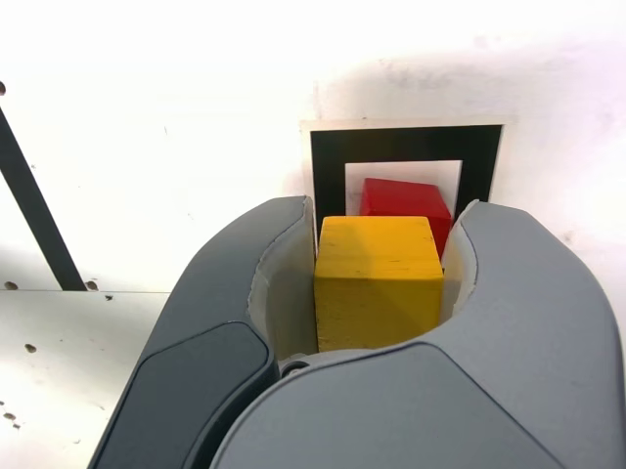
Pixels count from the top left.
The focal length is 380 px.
1. Say which is nearer to the lens: pixel (120,323) or pixel (451,63).
pixel (451,63)
2. At which pixel can you see the red cube, and how far away, in millimeters?
(406,203), 186 millimeters
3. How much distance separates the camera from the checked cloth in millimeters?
not found
